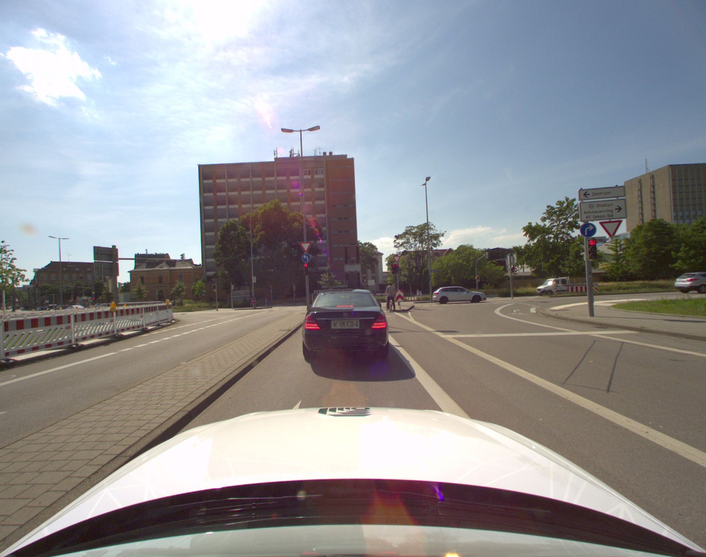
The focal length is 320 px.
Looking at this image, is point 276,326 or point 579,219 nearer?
point 276,326

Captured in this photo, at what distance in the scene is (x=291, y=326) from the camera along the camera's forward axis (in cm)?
1181

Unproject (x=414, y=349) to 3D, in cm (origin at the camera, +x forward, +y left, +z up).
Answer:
(769, -146, -172)

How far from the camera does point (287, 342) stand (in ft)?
29.1

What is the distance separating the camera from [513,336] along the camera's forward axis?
31.5ft

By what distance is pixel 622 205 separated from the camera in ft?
43.3

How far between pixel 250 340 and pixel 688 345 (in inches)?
426

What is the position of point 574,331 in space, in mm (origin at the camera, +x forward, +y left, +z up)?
(10435, -7071, -1683)

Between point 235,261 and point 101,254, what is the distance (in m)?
31.3

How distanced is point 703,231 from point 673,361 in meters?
84.2

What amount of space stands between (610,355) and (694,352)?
1820mm

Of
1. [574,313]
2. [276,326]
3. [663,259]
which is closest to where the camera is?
[276,326]

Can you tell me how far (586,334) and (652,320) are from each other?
11.7ft

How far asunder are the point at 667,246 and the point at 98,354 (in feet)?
243

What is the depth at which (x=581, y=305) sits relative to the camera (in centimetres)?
1827

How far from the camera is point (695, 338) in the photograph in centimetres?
860

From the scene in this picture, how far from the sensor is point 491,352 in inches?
289

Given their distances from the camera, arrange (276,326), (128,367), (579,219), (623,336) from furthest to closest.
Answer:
(579,219)
(276,326)
(623,336)
(128,367)

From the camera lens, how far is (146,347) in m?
9.06

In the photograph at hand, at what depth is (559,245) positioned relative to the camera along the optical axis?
50524 mm

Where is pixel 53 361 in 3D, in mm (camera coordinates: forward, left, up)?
(7887, 7876, -2138)

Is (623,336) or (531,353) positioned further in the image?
(623,336)
